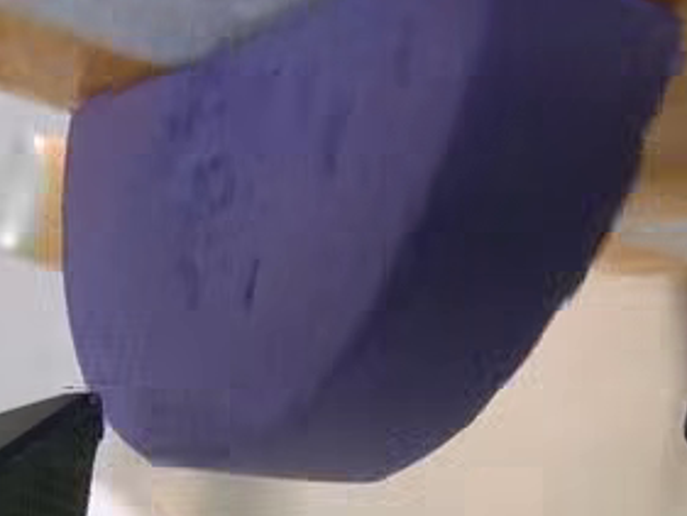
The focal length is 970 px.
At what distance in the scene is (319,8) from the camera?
7.3 centimetres

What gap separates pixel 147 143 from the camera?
9.9cm

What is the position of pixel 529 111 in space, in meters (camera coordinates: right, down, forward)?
(0.012, -0.009, 0.062)

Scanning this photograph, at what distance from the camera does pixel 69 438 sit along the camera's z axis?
0.089m

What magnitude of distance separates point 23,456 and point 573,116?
1.97 inches

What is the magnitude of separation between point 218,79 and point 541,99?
34 mm

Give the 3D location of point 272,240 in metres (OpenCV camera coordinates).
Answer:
(-0.006, -0.001, 0.077)

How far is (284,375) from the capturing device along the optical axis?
0.075 m

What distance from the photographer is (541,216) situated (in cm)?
6.5

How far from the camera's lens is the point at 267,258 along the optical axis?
0.077 meters

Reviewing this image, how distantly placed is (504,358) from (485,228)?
1.4cm

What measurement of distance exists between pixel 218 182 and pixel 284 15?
0.053 ft

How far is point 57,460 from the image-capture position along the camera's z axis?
0.279 feet

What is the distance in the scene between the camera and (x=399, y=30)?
0.065 metres

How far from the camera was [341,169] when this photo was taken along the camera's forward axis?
0.068 meters

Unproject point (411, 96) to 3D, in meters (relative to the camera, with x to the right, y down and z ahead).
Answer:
(0.004, -0.010, 0.063)

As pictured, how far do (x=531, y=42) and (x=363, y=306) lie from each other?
2.0cm
